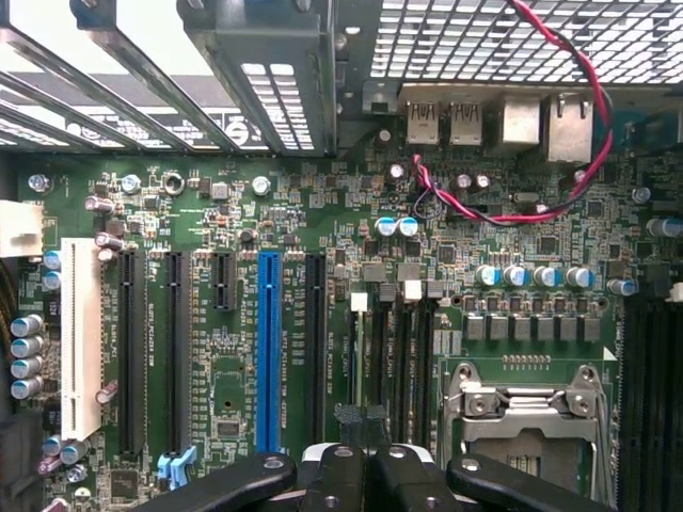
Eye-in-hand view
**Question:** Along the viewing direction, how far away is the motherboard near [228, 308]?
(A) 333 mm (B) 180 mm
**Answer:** (B) 180 mm

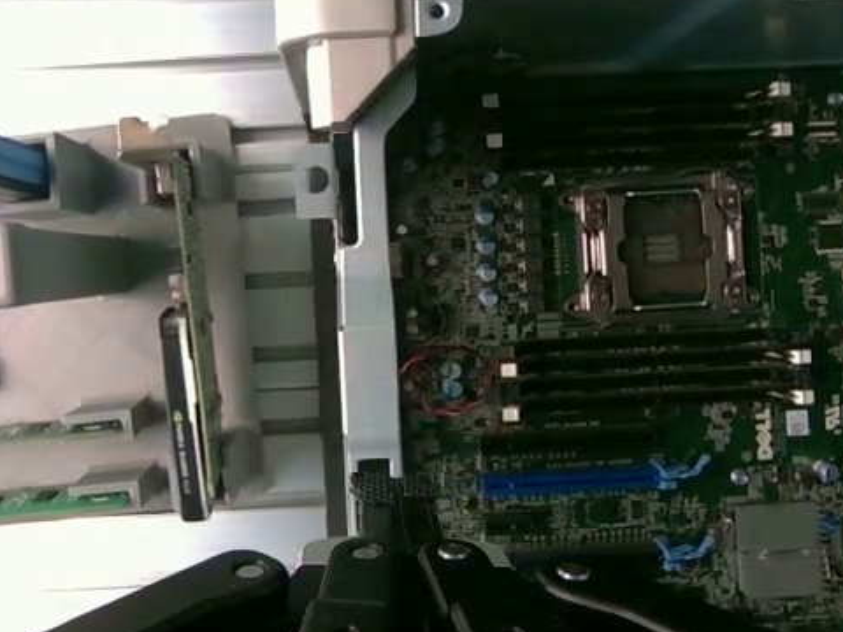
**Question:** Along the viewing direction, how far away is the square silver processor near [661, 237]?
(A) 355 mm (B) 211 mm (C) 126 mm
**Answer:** (A) 355 mm

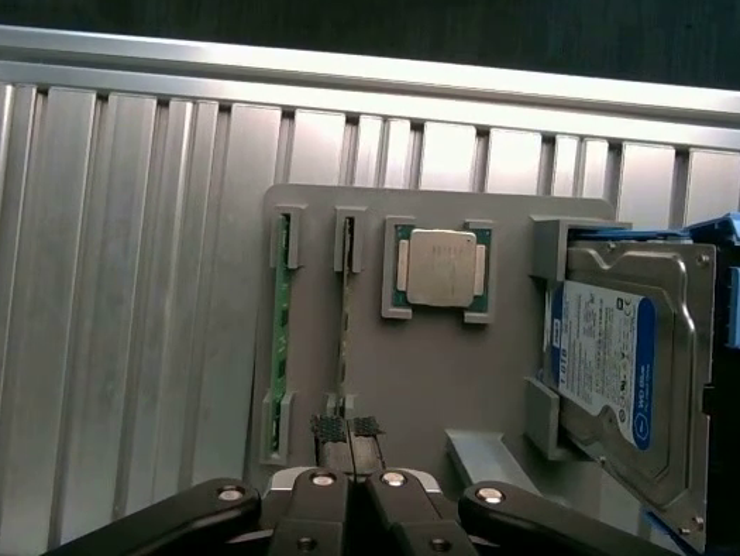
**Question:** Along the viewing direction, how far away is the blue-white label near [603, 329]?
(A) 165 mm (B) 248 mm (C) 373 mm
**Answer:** (B) 248 mm

